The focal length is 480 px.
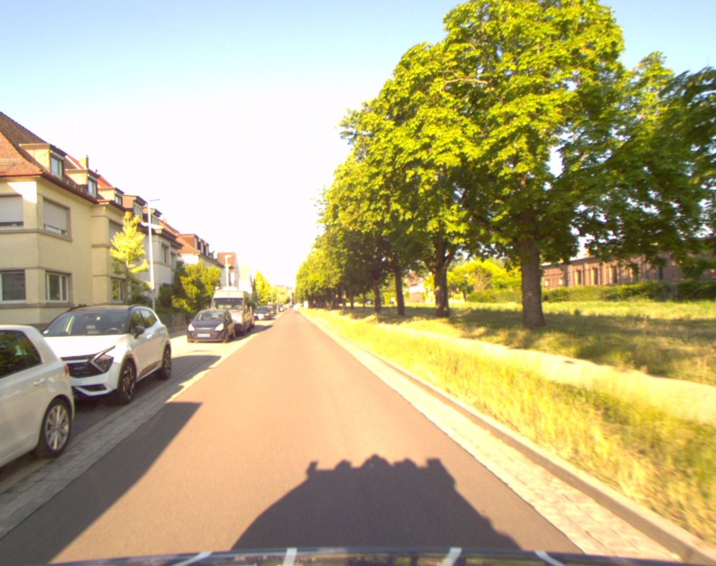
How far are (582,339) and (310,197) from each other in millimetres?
27104

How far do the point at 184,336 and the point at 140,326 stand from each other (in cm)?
1613

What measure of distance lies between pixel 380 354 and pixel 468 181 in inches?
365

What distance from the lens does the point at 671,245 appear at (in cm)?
1552

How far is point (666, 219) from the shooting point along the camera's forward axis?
15.6 metres

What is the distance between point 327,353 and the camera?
47.3ft

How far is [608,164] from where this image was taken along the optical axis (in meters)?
14.0

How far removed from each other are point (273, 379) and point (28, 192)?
48.1 feet

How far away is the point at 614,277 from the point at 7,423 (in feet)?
269

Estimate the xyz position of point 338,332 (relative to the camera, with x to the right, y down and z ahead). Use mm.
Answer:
(-1200, 2558, 24699)

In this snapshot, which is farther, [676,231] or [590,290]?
[590,290]

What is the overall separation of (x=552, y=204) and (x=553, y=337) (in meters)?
3.51

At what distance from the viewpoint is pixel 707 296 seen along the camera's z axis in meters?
34.8

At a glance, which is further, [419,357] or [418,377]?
[419,357]

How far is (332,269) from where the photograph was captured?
6346 cm

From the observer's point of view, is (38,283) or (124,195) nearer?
(38,283)

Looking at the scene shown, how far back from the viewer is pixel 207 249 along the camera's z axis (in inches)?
2387

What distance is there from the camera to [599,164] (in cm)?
1402

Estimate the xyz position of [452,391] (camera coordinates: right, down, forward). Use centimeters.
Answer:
(138, 168, 763)

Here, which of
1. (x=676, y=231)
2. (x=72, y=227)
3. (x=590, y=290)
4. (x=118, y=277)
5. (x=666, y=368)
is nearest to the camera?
(x=666, y=368)

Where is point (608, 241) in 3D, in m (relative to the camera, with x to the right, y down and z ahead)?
(9.18, -1.49, 19.87)

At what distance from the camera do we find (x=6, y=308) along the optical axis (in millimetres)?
18137

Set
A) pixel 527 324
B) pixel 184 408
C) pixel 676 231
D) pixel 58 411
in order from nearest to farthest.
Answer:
1. pixel 58 411
2. pixel 184 408
3. pixel 676 231
4. pixel 527 324
